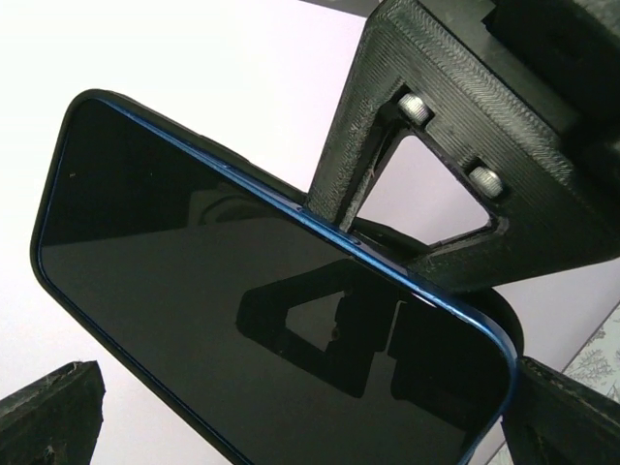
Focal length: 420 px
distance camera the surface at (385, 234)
~0.116 meters
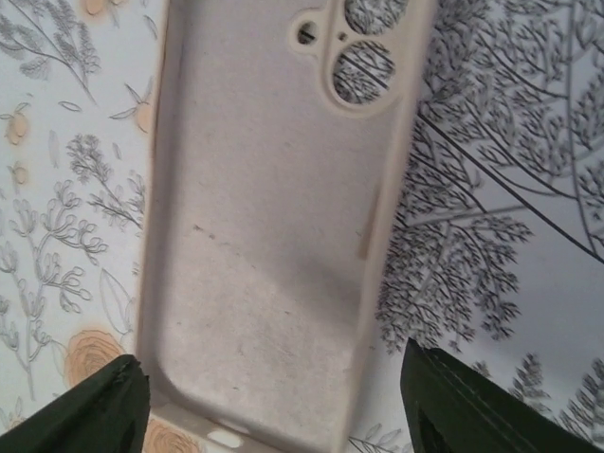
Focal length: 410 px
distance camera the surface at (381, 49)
~0.109 meters
